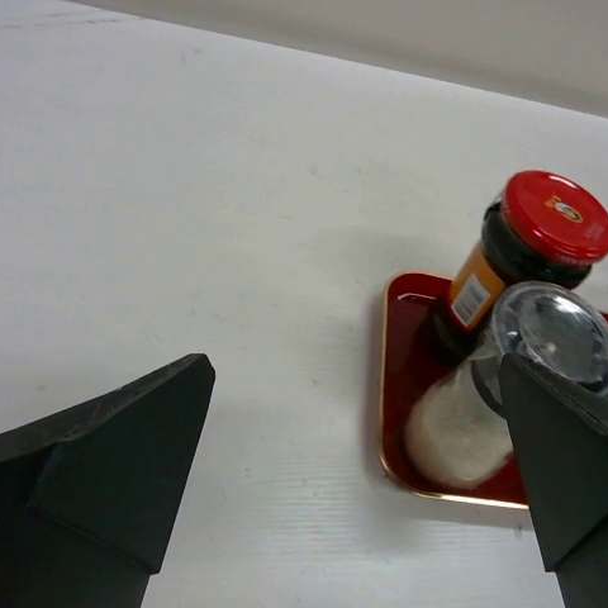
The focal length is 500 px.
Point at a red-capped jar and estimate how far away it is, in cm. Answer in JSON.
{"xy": [546, 228], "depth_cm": 25.0}
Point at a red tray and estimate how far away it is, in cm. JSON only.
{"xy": [411, 370], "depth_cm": 33.9}
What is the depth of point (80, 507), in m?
0.084
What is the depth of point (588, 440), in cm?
9.1
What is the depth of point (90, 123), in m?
0.401
